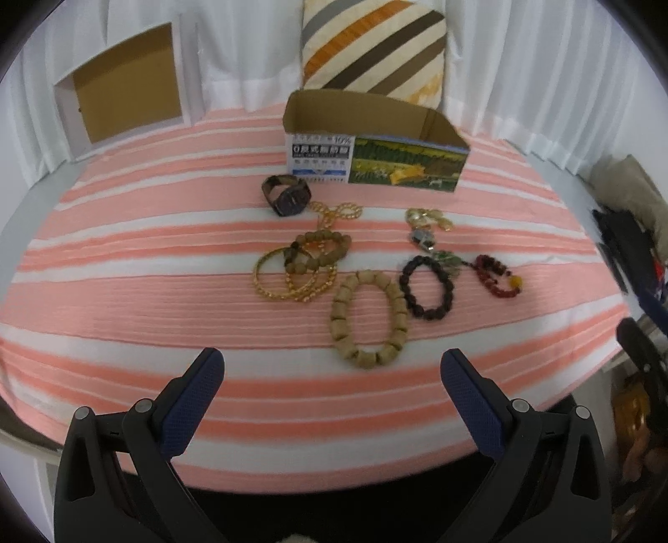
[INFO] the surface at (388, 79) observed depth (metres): 0.49
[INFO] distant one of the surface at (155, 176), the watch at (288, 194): surface at (155, 176)
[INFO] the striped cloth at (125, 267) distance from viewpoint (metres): 0.24
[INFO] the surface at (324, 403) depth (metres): 0.19
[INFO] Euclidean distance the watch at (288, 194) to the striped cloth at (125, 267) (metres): 0.22
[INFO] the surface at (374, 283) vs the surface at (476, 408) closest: surface at (476, 408)
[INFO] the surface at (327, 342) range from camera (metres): 0.22
